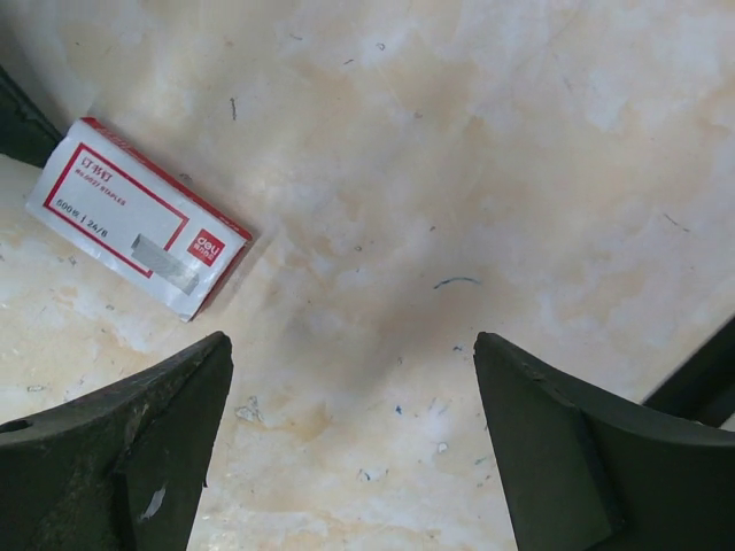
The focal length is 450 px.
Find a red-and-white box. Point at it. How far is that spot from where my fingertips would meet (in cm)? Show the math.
Where the fingertips would meet: at (356, 340), depth ≈ 14.9 cm
Red-and-white box: at (100, 194), depth ≈ 15.5 cm
Forward = object depth - fingertip depth = 15.5 - 14.9 = 0.6 cm
Right of the fingertips ≈ -8.9 cm
Down from the fingertips ≈ -5.0 cm
Total distance = √(forward² + right² + down²) = √(0.6² + (-8.9)² + (-5.0)²) = 10.2 cm
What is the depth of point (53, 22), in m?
0.151
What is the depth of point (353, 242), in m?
0.170
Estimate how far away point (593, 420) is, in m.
0.077
